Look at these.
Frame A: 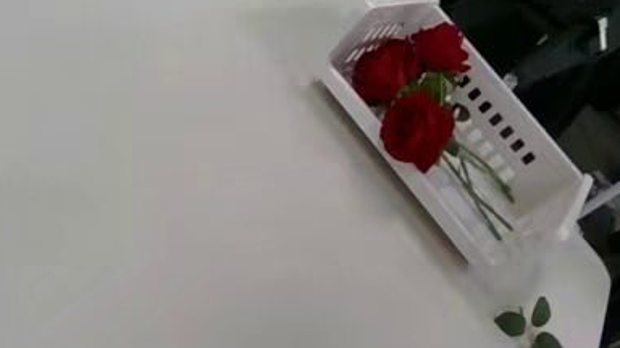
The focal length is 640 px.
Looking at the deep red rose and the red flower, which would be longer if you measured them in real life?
deep red rose
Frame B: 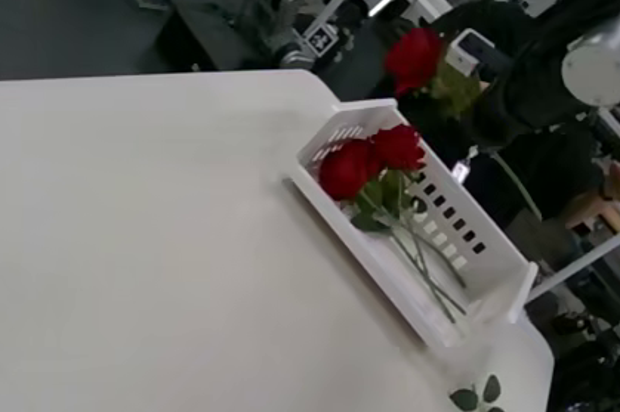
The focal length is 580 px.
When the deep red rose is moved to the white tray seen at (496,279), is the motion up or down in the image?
down
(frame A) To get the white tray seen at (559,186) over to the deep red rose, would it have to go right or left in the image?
left
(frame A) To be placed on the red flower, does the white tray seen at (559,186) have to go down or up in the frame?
up
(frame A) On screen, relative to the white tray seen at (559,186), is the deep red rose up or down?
up
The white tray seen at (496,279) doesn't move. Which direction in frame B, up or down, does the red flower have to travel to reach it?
down
